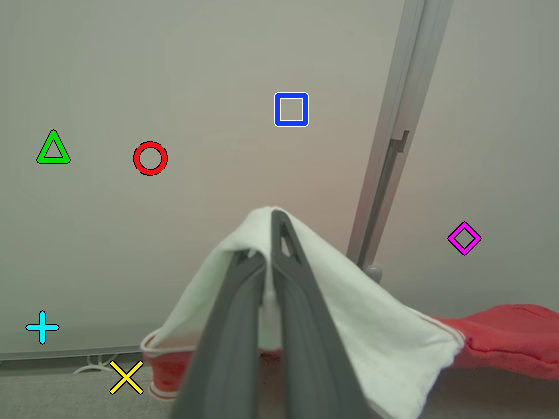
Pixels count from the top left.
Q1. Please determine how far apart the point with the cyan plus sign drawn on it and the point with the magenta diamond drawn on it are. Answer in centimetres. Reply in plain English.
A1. I get 83.9 centimetres.

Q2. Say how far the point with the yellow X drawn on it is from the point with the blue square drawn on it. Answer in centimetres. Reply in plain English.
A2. approx 35.5 centimetres

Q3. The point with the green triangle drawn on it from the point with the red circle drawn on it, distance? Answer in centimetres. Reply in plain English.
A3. Approximately 12.7 centimetres.

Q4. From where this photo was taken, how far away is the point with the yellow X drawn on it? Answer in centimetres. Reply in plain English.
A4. It's 23.0 centimetres away.

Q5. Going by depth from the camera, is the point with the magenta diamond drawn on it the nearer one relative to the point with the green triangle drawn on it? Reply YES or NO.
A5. NO.

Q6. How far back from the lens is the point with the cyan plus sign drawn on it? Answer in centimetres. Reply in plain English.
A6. It's 51.4 centimetres away.

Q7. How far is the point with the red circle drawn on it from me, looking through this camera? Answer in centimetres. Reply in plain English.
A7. The camera is 39.7 centimetres from the point with the red circle drawn on it.

